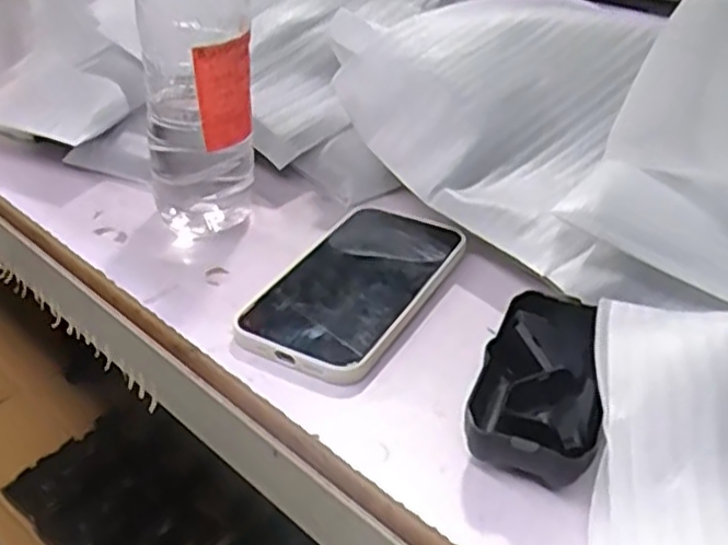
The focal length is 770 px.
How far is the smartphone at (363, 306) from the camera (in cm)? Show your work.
Opposite edges: (235, 338), (465, 236)
Real span parallel to the image plane: about 14.0 cm
Apparent span = sqrt((465 - 235)^2 + (338 - 236)^2) = 252 px
Depth = focal length * real span / apparent span = 770 * 14.0 / 252 = 42.8 cm
